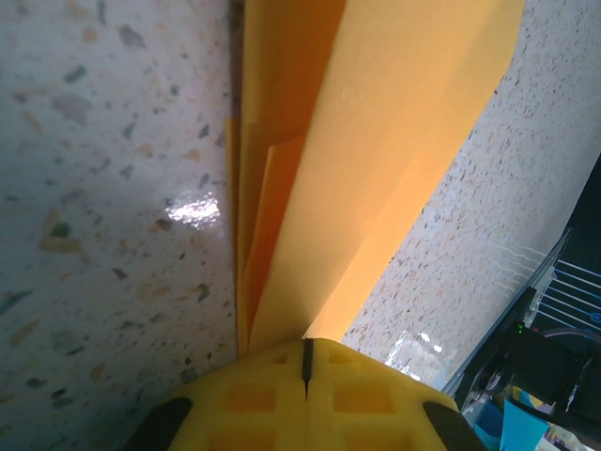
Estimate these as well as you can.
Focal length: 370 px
How much distance lies between point (597,181) and point (336,204), point to point?
A) 142.1 cm
B) 65.8 cm
B
I'd like the distance from the camera to point (597,181).
A) 98.7 cm
B) 55.6 cm
B
Measure how far point (157,221) and point (321,295) are from each other.
A) 17.6 cm
B) 9.3 cm
C) 33.3 cm
D) 5.0 cm
D
So how far away from us is point (159,409) in this picture?
A) 8.5 cm
B) 6.0 cm
C) 4.3 cm
D) 12.1 cm
B
